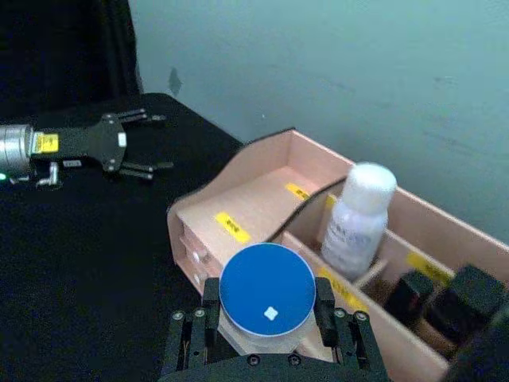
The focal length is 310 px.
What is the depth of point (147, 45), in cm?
84.3
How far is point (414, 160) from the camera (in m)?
0.390
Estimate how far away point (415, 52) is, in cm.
34.3
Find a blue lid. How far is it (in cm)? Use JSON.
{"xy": [267, 290], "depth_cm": 15.1}
